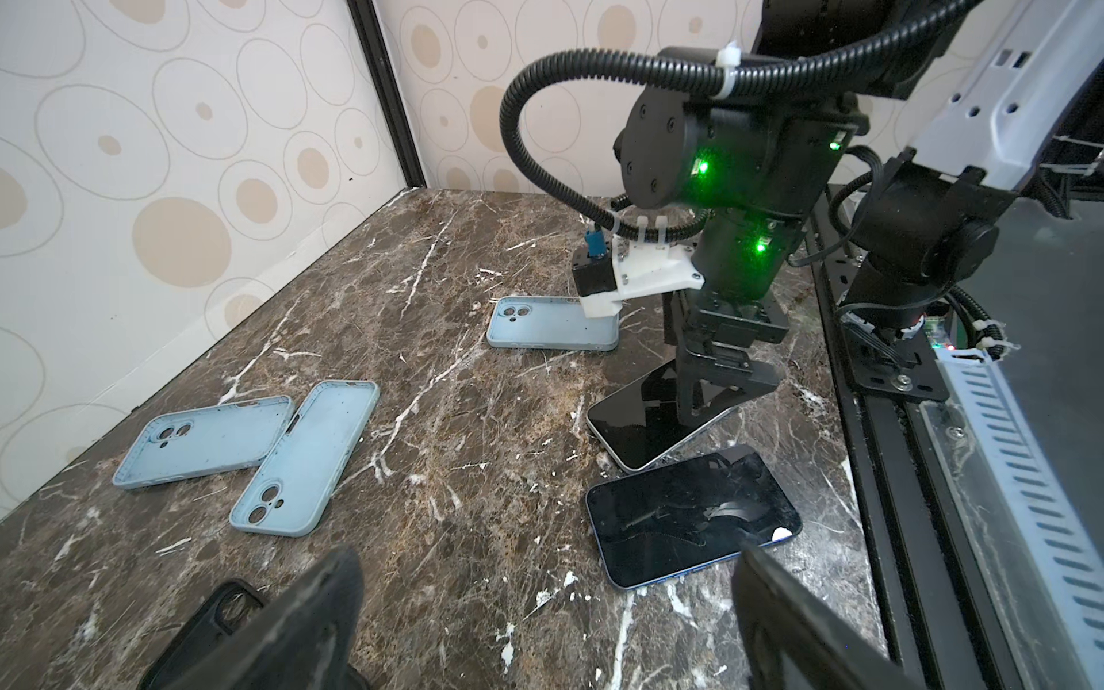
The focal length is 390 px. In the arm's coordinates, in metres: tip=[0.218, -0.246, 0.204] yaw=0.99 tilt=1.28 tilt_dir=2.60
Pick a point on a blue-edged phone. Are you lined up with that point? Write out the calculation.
Blue-edged phone: at (693, 519)
Where the gripper would land, going straight down: below the image
Gap right in the image ≈ 0.086 m
Gap up in the image ≈ 0.089 m
Image right, in the arm's axes = (cos(yaw), sin(yaw)) = (cos(0.99), sin(0.99)) = (0.549, 0.836)
Image up, in the arm's axes = (-sin(yaw), cos(yaw)) = (-0.836, 0.549)
Move = gap right · image right + gap up · image up = 0.086 · (0.549, 0.836) + 0.089 · (-0.836, 0.549) = (-0.027, 0.121) m
New position = tip + move = (0.218, -0.246) + (-0.027, 0.121) = (0.191, -0.125) m
Length of the move = √((-0.027)² + 0.121²) = 0.124 m
Lined up (within 0.02 m)? 0.124 ≥ 0.02, so no
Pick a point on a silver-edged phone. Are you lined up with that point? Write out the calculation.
Silver-edged phone: at (654, 411)
Where the gripper would land, going straight down: below the image
Gap right in the image ≈ 0.078 m
Gap up in the image ≈ 0.183 m
Image right, in the arm's axes = (cos(yaw), sin(yaw)) = (cos(0.99), sin(0.99)) = (0.549, 0.836)
Image up, in the arm's axes = (-sin(yaw), cos(yaw)) = (-0.836, 0.549)
Move = gap right · image right + gap up · image up = 0.078 · (0.549, 0.836) + 0.183 · (-0.836, 0.549) = (-0.110, 0.166) m
New position = tip + move = (0.218, -0.246) + (-0.110, 0.166) = (0.108, -0.080) m
Length of the move = √((-0.110)² + 0.166²) = 0.199 m
Lined up (within 0.02 m)? 0.199 ≥ 0.02, so no
